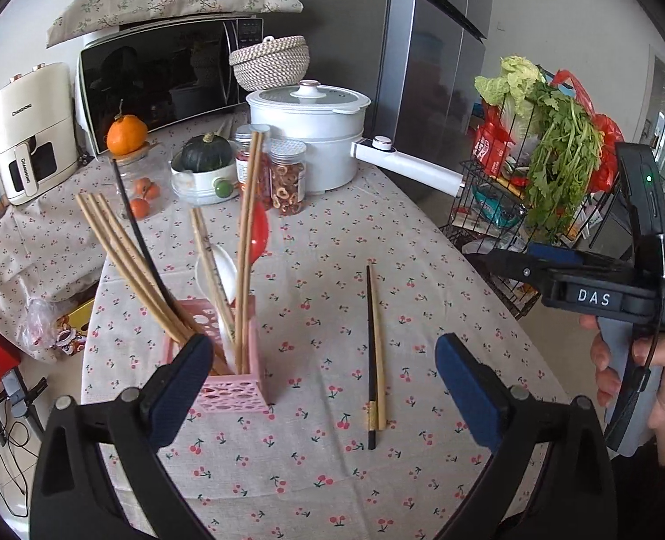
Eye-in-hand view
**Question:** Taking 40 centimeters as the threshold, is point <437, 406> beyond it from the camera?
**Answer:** No.

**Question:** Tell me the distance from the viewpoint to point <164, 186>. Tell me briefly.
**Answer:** Approximately 46.6 centimeters.

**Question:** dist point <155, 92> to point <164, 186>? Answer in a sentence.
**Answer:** I'd say 22.0 centimeters.

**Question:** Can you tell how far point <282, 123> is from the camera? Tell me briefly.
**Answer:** Somewhere near 38.7 centimeters.

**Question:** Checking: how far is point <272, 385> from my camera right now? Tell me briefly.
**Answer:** Estimated at 26.1 centimeters.

